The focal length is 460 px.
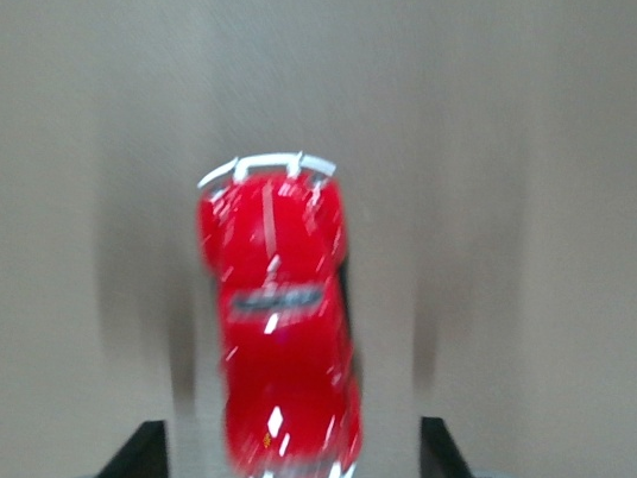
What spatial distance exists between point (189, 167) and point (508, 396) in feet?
0.47

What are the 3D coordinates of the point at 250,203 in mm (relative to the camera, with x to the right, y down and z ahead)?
(-20, -10, 139)

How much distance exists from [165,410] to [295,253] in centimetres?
7.9

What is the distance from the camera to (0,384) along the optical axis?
6.31 inches

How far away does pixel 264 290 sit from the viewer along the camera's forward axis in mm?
137

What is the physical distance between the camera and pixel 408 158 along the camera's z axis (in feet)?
0.53

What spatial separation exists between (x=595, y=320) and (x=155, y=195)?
0.17m

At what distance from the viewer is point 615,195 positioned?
167 millimetres

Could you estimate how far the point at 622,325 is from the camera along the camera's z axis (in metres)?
0.17

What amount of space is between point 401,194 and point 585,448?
123 millimetres

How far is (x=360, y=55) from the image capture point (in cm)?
15.9

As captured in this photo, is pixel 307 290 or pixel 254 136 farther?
pixel 254 136

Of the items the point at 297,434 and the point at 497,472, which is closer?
the point at 297,434

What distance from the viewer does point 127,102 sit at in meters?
0.16

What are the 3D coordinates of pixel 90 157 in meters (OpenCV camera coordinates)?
(-0.077, -0.027, 0.157)

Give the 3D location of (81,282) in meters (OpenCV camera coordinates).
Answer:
(-0.082, 0.015, 0.159)

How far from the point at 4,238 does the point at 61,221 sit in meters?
0.02

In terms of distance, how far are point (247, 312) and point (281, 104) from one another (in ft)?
0.23

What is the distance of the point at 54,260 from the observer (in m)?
0.16

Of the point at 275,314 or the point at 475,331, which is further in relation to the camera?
the point at 475,331

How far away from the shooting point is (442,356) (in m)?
0.17
